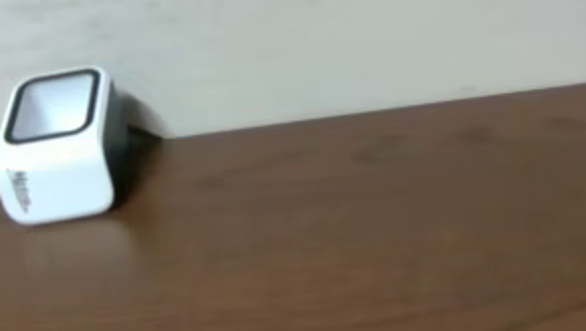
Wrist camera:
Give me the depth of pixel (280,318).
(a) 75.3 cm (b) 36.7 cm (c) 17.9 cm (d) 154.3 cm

b

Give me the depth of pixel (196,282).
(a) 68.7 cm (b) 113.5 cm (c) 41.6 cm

c

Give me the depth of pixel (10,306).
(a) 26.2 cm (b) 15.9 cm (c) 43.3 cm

c

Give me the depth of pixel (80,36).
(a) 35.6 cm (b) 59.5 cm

b

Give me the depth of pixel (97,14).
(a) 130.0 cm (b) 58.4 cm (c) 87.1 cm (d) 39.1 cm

b

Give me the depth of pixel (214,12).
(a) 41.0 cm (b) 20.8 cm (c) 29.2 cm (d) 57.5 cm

d

